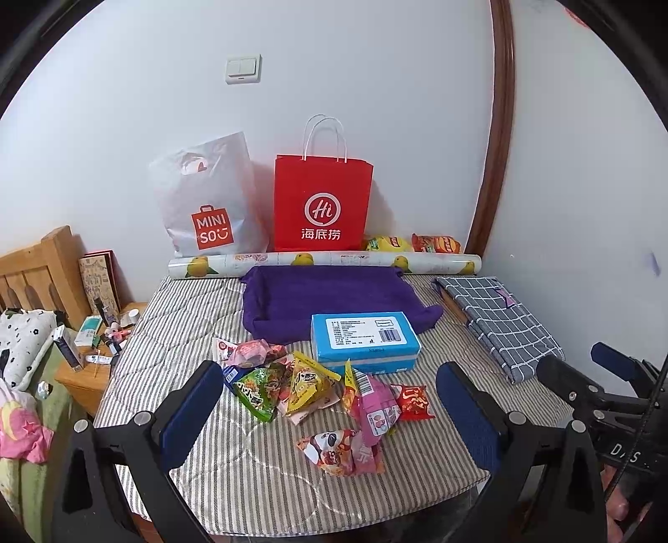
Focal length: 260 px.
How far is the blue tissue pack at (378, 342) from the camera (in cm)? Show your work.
Physical size ≈ 16.0 cm
Endpoints: (311, 345), (419, 341)
Size in the image = √((419 - 311)² + (345 - 341)²) = 108 px
Distance from the camera = focal length × physical size / size in the image = 260 × 16.0 / 108 = 38.5 cm
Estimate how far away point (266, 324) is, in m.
0.40
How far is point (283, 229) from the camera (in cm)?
60.1
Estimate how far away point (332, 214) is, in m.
0.59
